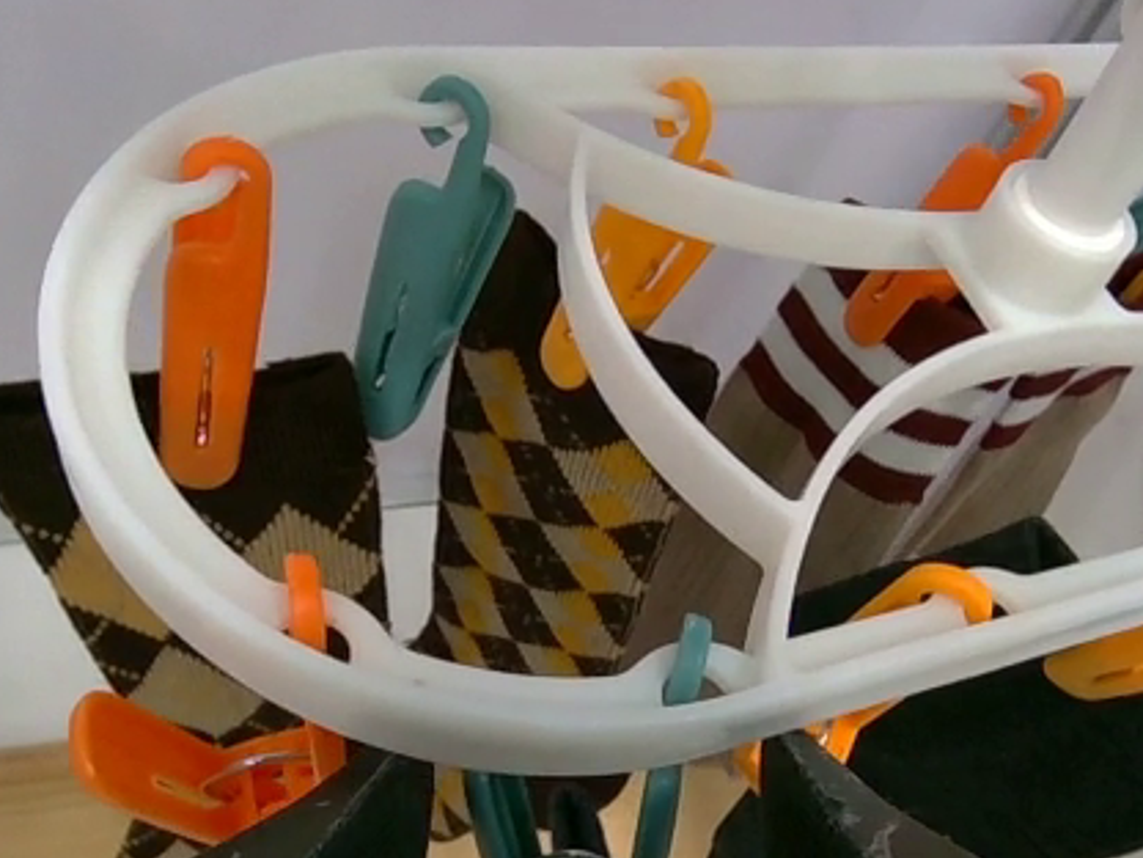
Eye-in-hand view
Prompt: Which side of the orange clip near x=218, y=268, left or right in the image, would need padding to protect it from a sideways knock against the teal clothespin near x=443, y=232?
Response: right

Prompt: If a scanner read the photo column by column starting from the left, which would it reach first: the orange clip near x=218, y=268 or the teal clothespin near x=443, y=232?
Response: the orange clip

